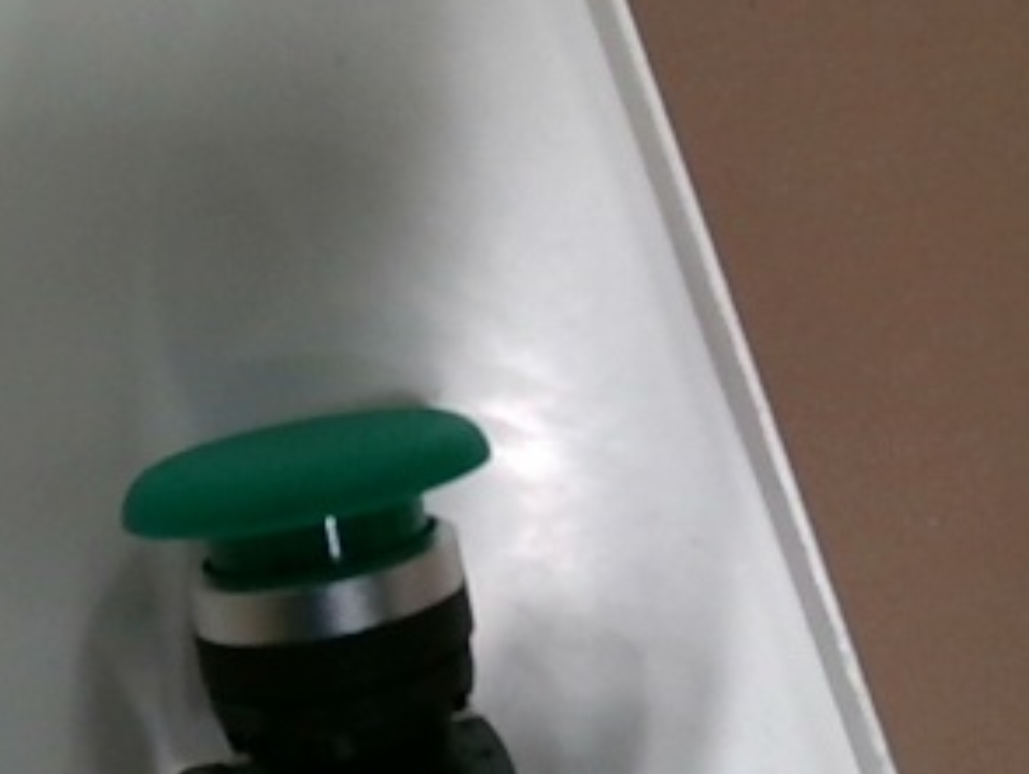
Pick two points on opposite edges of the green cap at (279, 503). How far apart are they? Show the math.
Actual size ≈ 3.5 cm
Opposite edges: (128, 525), (453, 478)
Size in pixels = √((453 − 128)² + (525 − 478)²) = 328 px
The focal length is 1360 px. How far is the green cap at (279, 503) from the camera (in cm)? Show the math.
Distance from the camera = focal length × actual size / size in pixels = 1360 × 3.5 / 328 = 14.5 cm
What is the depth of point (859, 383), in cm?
24.4
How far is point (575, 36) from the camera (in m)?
0.19
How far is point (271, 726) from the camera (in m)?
0.14
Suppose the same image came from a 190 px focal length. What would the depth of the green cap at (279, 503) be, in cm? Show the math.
Distance from the camera = focal length × actual size / size in pixels = 190 × 3.5 / 328 = 2.0 cm
